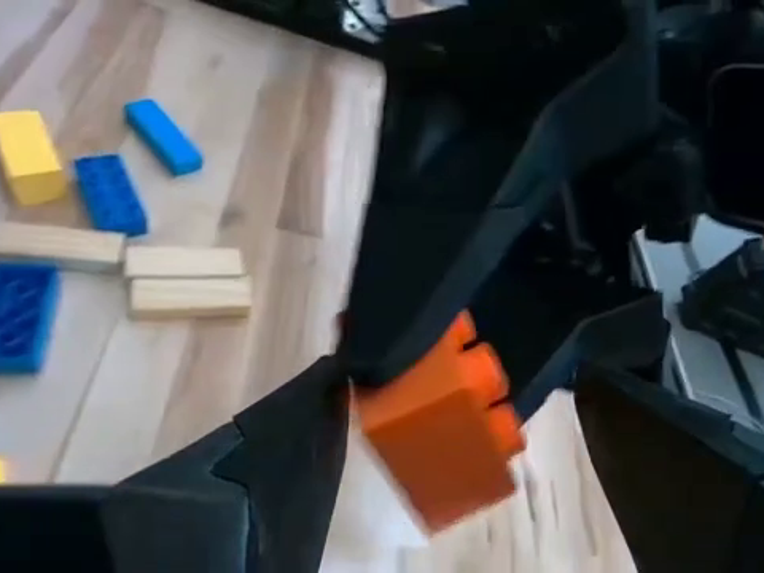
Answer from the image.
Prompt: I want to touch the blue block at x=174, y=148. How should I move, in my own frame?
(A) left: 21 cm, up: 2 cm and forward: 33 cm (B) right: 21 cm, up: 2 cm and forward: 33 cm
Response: A

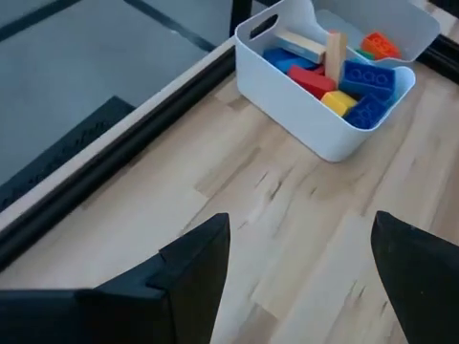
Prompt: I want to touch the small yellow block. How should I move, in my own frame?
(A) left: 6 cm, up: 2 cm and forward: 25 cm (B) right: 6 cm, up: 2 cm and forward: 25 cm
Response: B

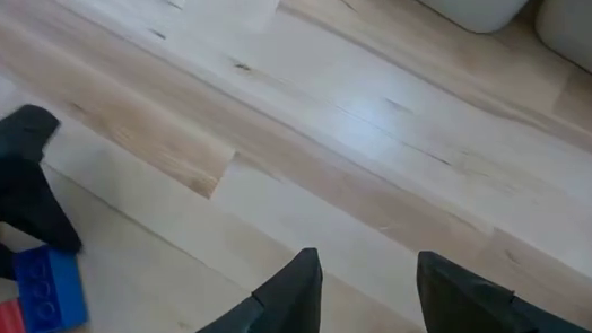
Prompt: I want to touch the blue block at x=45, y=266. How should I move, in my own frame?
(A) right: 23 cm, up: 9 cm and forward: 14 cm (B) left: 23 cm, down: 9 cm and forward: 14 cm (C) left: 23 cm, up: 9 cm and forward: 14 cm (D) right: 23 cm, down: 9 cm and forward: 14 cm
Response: B

